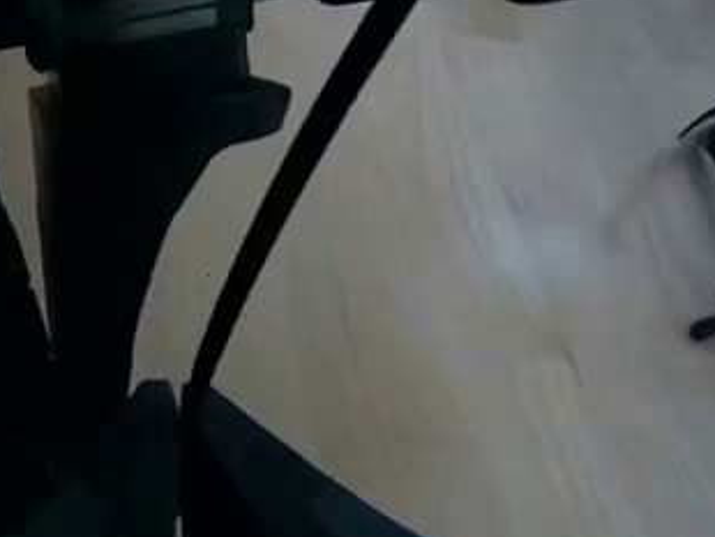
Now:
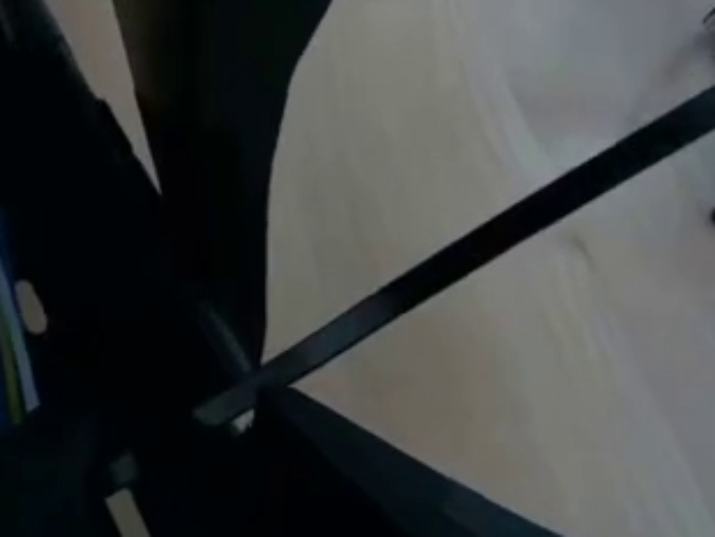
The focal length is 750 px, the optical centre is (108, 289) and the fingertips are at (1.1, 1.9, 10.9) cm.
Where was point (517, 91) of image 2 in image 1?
[505, 186]
